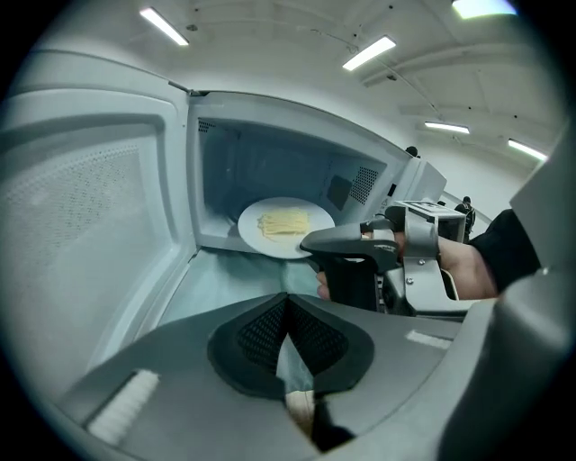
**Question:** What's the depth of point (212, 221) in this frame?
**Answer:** I'd say 23.8 cm.

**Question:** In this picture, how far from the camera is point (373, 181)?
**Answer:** Roughly 19.8 cm from the viewpoint.

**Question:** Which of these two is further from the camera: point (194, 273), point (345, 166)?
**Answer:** Point (345, 166) is more distant.

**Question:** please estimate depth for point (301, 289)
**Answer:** About 21.6 cm from the camera.

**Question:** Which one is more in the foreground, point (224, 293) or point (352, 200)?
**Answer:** Going with point (224, 293).

